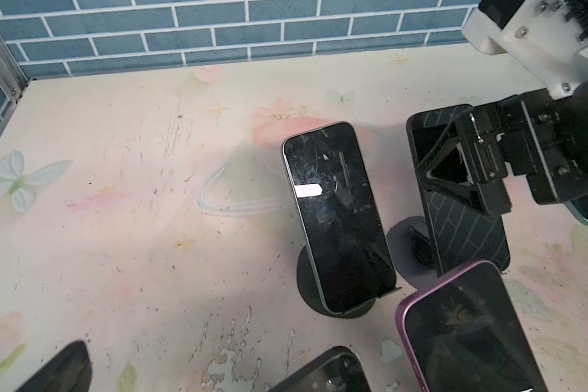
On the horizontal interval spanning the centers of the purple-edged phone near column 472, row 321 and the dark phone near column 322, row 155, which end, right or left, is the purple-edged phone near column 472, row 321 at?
right
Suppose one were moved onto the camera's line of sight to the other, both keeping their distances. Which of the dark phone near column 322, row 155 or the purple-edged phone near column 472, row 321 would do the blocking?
the purple-edged phone
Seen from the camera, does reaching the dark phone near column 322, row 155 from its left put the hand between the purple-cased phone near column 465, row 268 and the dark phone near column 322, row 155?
no
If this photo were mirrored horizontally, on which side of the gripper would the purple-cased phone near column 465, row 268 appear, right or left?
left
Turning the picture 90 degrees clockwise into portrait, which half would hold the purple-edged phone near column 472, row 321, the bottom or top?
bottom
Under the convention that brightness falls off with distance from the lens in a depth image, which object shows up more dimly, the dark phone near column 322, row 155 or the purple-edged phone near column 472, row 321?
the dark phone
